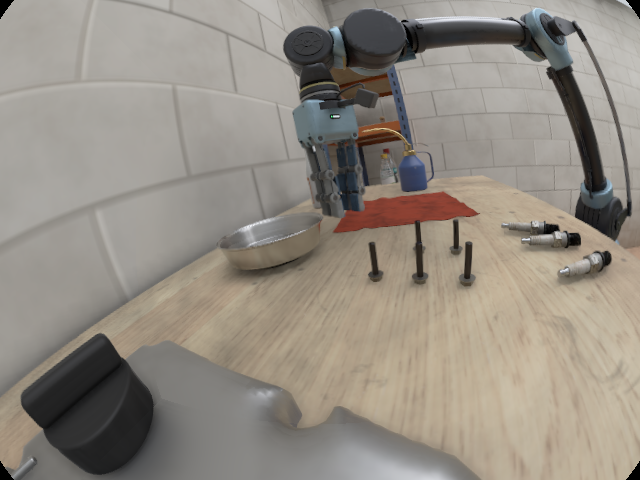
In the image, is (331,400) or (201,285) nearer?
(331,400)

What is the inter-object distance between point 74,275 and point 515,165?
2258 mm

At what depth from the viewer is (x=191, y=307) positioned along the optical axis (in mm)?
221

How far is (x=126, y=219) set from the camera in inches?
10.78

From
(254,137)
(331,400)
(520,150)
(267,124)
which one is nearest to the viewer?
(331,400)

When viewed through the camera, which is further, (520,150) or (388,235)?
(520,150)

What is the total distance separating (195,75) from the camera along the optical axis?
1.239ft

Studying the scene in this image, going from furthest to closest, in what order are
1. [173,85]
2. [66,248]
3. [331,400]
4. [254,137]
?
[254,137]
[173,85]
[66,248]
[331,400]

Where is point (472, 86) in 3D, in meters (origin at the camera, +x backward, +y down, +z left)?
(-1.234, -1.157, -1.149)

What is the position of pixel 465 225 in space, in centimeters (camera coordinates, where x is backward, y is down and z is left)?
(-28.0, -2.0, -20.1)

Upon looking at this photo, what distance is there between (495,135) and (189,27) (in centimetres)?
193.4

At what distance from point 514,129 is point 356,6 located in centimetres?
163.0

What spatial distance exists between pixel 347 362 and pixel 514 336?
0.340ft

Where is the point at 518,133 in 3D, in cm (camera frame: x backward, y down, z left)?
(-121.3, -82.0, -152.9)

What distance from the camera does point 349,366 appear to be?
11.9 cm

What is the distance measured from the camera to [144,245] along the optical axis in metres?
0.303

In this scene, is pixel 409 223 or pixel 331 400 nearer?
pixel 331 400

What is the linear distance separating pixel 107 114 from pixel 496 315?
524mm

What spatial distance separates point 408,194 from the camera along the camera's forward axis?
0.566m

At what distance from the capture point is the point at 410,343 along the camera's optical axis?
4.88 inches

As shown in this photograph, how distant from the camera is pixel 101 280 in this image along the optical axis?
8.96 inches

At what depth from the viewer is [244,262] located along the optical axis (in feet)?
0.853

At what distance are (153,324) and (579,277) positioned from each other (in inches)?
16.12
